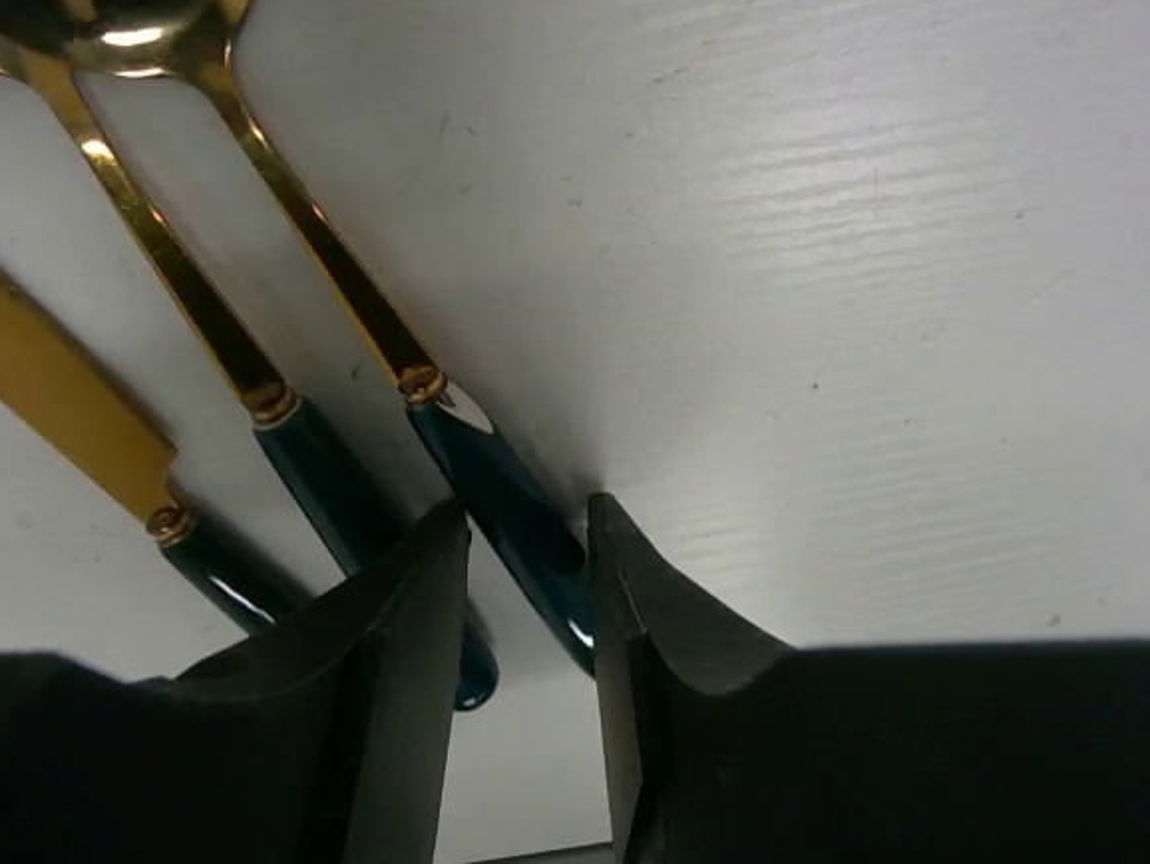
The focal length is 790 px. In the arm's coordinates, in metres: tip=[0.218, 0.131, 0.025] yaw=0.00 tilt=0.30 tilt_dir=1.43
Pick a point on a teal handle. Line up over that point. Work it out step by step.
Teal handle: at (504, 498)
Where the gripper would land: (527, 511)
Offset right in the image ≈ -0.004 m
Offset up in the image ≈ 0.007 m
Image right, in the arm's axes = (cos(yaw), sin(yaw)) = (cos(0.00), sin(0.00)) = (1.000, 0.000)
Image up, in the arm's axes = (-sin(yaw), cos(yaw)) = (0.000, 1.000)
Move = offset right * image right + offset up * image up = -0.004 * (1.000, 0.000) + 0.007 * (0.000, 1.000) = (-0.004, 0.007) m
Goal = tip + move = (0.218, 0.131) + (-0.004, 0.007) = (0.214, 0.138) m
Distance to move = sqrt((-0.004)^2 + 0.007^2) = 0.008 m
Already lined up (within 0.02 m)? 0.008 < 0.02, so yes
